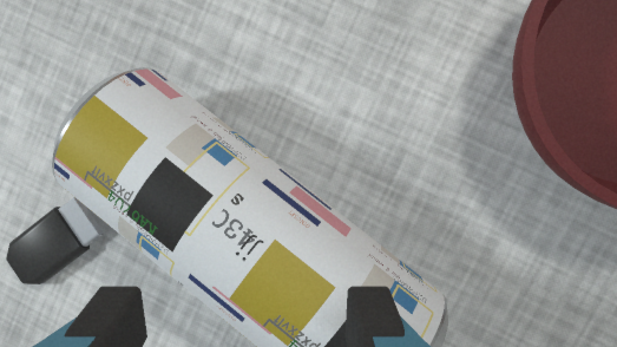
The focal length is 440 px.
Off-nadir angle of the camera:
6°
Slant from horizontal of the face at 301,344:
20°
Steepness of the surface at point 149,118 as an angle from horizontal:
35°
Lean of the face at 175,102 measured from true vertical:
28°
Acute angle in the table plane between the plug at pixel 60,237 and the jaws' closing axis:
35°
